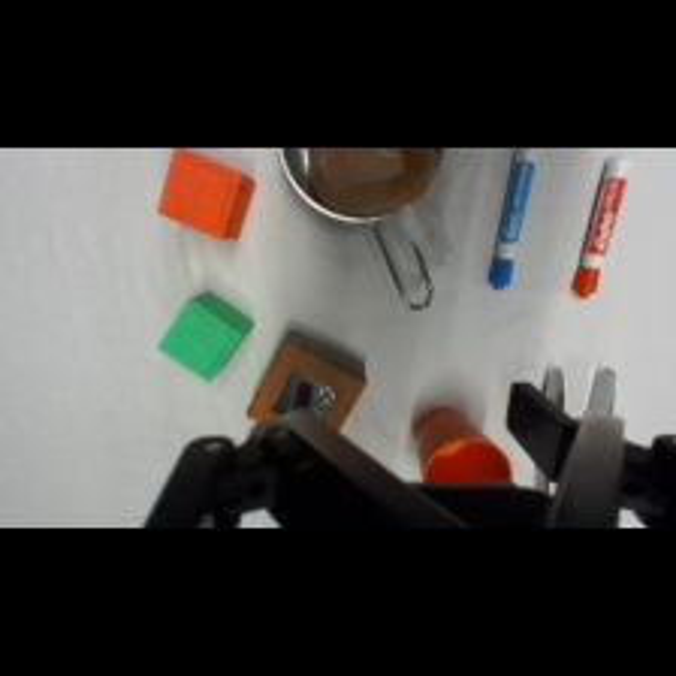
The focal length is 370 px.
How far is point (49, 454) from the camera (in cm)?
40.8
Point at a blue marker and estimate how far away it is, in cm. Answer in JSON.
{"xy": [511, 224], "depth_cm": 33.7}
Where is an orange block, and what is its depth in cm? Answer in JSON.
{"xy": [206, 194], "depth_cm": 29.7}
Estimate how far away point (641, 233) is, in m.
0.355
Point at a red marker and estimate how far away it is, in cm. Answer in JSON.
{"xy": [599, 230], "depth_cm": 34.1}
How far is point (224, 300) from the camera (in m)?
0.367
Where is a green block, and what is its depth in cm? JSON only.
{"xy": [206, 336], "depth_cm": 32.3}
